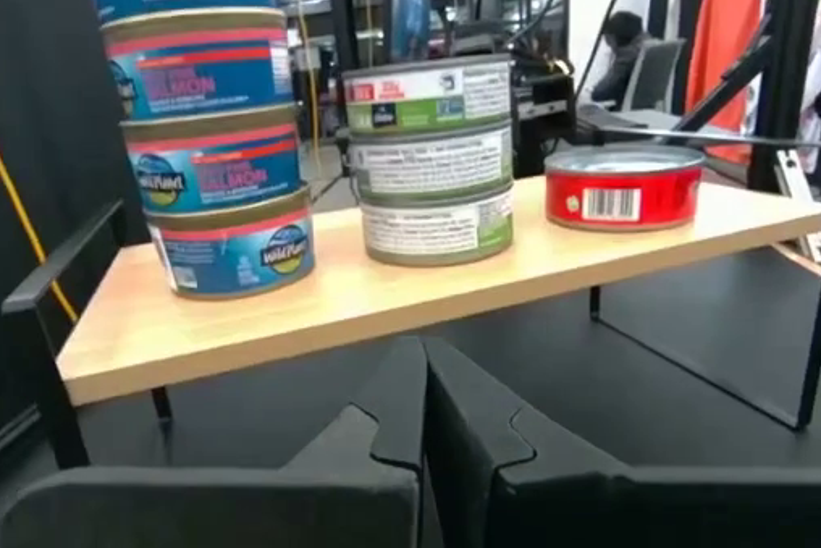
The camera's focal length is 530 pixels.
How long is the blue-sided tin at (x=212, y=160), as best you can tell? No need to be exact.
About 8 cm

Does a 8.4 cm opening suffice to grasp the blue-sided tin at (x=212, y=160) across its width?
Yes

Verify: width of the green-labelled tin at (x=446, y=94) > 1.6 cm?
Yes

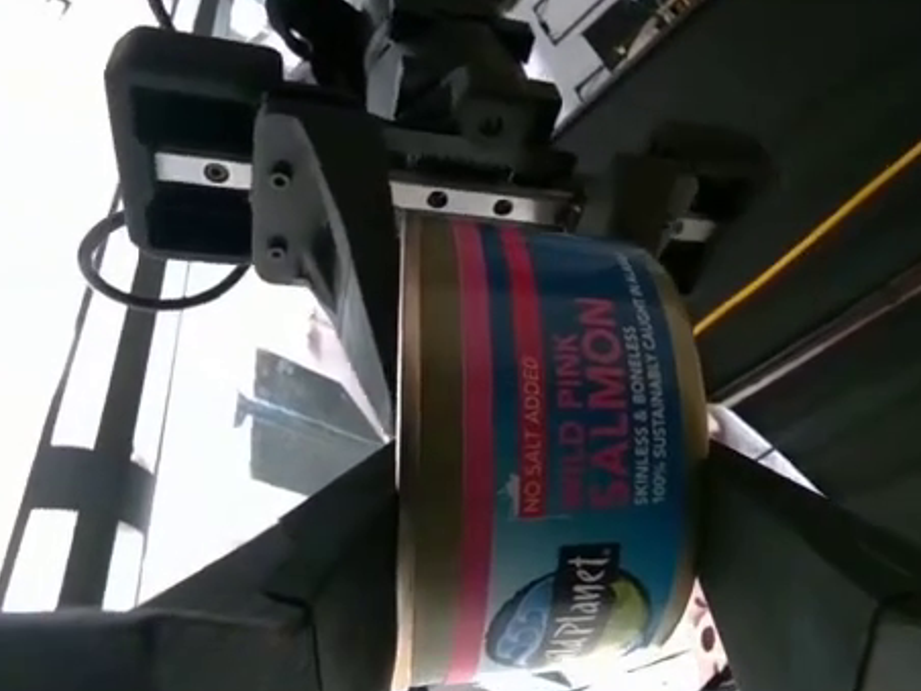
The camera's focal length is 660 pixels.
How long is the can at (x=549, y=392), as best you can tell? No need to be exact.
About 7 cm

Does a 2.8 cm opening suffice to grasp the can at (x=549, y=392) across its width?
No

